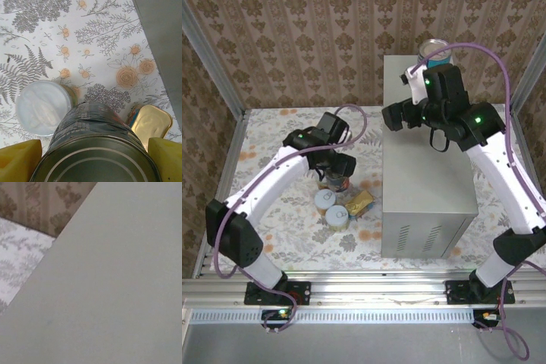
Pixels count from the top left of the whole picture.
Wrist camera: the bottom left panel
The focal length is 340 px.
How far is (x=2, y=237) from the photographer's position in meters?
0.649

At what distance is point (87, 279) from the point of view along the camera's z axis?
0.176 m

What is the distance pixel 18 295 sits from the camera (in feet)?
0.545

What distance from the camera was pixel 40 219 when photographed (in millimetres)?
667

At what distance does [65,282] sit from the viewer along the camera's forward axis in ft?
0.569

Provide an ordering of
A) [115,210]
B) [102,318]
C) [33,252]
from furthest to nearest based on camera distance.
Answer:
[33,252]
[115,210]
[102,318]

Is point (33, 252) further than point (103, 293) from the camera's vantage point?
Yes

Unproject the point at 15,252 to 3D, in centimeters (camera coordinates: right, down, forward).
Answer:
(-14.2, -3.8, 62.9)

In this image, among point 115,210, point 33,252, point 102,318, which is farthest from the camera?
point 33,252

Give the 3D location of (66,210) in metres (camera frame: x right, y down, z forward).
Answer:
(-0.046, -0.111, 0.623)

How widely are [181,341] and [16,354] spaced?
76mm

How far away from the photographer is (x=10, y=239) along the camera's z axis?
64.7cm

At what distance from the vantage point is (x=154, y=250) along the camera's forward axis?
0.192 metres

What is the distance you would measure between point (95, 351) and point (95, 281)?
39 millimetres

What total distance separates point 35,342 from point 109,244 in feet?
0.231

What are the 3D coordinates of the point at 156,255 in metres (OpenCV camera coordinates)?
(0.034, -0.009, 0.190)

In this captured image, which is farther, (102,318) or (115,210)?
(115,210)

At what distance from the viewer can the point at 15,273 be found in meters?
0.600

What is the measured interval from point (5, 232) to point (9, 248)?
4.1cm

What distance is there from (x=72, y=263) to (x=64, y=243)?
1.4 centimetres

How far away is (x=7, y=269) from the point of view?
1.981ft

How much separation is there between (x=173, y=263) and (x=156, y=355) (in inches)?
2.18
